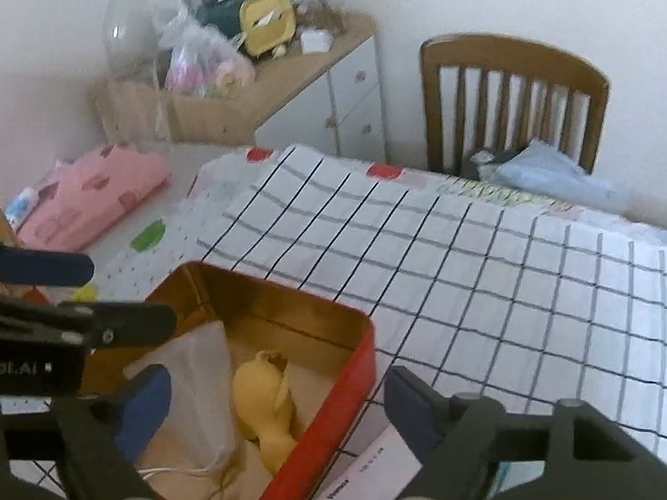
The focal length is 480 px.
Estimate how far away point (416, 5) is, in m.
0.98
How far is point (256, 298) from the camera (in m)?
0.40
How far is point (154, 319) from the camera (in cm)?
17.8
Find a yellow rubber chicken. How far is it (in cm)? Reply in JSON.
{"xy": [268, 403], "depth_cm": 32.0}
